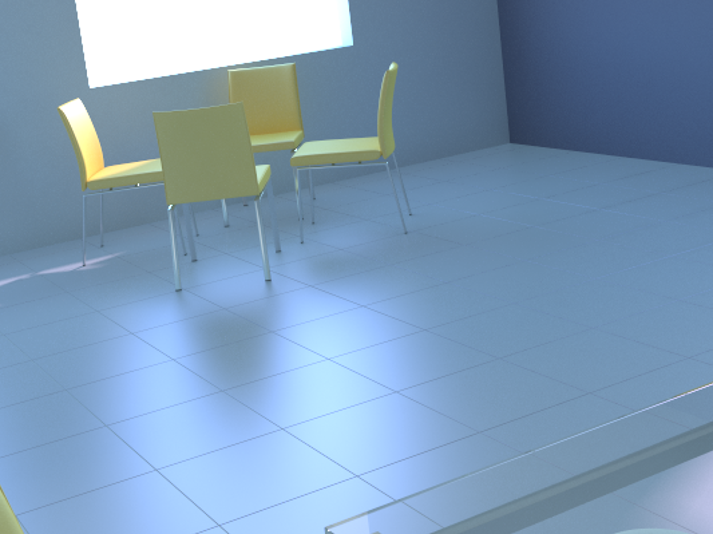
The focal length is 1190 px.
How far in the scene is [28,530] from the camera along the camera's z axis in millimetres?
2711

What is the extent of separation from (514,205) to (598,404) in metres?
2.40

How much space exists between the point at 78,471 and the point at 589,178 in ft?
11.2

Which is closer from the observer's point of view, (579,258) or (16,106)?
(579,258)

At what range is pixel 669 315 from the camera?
3.64m

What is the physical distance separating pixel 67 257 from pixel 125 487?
8.79 ft

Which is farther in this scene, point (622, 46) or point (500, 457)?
point (622, 46)

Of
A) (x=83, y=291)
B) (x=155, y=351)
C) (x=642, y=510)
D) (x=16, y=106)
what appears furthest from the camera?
(x=16, y=106)

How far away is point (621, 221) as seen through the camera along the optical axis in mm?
4839

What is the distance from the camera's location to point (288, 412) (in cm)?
323

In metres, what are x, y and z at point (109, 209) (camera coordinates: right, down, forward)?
(-1.22, -0.28, 5.80)

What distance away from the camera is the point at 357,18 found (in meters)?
6.32

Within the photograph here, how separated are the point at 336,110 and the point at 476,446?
3.72 metres

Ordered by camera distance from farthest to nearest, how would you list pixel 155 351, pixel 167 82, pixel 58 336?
1. pixel 167 82
2. pixel 58 336
3. pixel 155 351

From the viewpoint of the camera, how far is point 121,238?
5642 mm

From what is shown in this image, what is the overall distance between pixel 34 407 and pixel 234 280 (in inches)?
50.9

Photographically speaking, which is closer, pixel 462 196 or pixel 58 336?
pixel 58 336

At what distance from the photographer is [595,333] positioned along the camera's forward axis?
11.7 ft

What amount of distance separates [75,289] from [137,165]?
2.56ft

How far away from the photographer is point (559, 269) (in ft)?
14.0

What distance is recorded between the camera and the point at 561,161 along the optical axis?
6238 mm

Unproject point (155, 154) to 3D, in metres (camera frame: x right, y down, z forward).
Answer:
(-1.00, -0.56, 5.87)

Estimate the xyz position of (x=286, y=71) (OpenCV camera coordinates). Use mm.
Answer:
(-345, -968, 5832)
